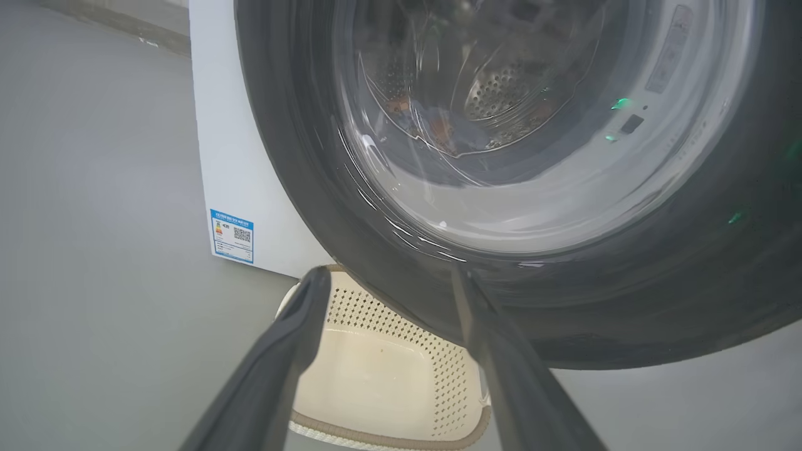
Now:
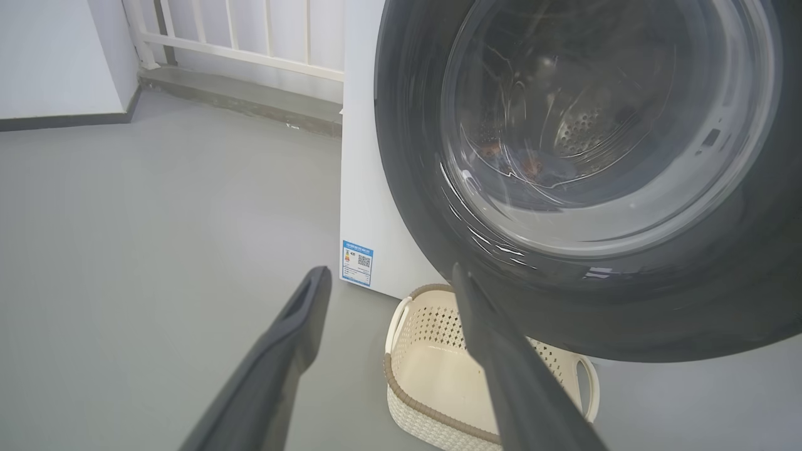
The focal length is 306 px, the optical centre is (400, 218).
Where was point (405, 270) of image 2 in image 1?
[293, 246]
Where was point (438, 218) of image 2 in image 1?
[334, 190]
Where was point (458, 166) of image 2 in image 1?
[359, 130]
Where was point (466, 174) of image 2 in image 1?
[368, 141]
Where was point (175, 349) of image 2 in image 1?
out of view
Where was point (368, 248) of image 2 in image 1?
[246, 221]
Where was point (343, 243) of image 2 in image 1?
[211, 212]
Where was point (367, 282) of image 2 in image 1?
[249, 258]
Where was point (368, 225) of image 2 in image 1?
[243, 193]
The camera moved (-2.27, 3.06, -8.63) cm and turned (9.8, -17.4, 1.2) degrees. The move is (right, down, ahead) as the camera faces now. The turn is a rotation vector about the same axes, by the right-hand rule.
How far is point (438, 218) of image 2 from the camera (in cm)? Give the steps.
Match in image 1: (334, 190)
Lens distortion: small
Without the rotation = (334, 190) rotated by (-9.8, 17.4, -1.2) degrees = (428, 243)
Parallax in y = 243 − 218 = 25 px
Pixels from centre = 243 − 218 = 25 px
Depth = (focal length × move down − pixels from centre × move ahead) ÷ parallax = (306 × 3.06 − 25 × (-8.63)) ÷ 25 = (936.36 − (-215.75)) ÷ 25 = 1152.11 ÷ 25 = 46.1 cm
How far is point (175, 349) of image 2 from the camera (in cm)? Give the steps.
Match in image 1: out of view, so can't triangulate
Depth ≈ 49.8 cm
